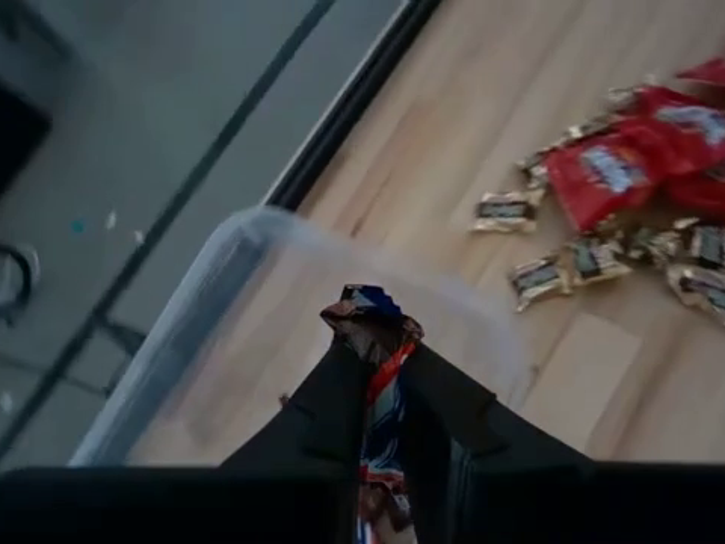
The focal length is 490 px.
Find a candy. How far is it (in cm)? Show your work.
Location: (713, 292)
Edges: (699, 308), (717, 272)
Apparent span = sqrt((717 - 699)**2 + (308 - 272)**2) = 40 px
True span ~ 2.5 cm
Distance = focal length * true span / apparent span = 490 * 2.5 / 40 = 30.6 cm
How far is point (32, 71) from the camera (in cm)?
242.0
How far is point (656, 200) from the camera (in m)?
0.340
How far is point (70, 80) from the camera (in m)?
2.278
